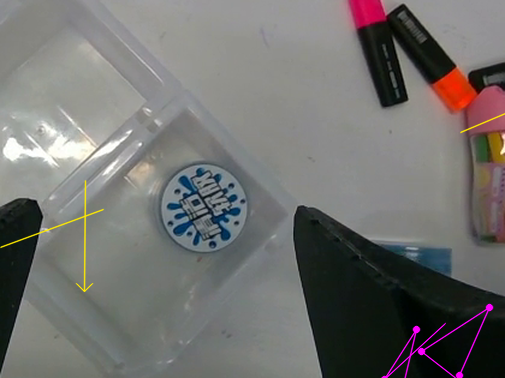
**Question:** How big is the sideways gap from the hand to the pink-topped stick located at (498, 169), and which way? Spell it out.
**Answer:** right: twenty-six centimetres

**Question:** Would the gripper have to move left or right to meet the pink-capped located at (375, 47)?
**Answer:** right

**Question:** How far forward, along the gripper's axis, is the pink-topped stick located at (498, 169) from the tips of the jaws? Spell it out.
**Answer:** sixteen centimetres

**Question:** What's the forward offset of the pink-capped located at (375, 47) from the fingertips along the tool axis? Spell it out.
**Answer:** twenty-five centimetres

